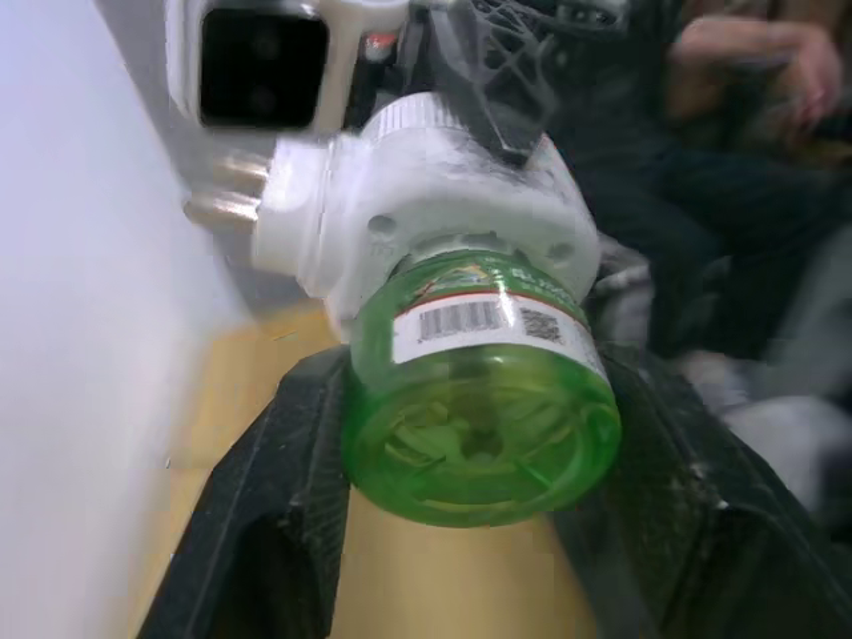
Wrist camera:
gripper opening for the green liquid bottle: 3.8 cm
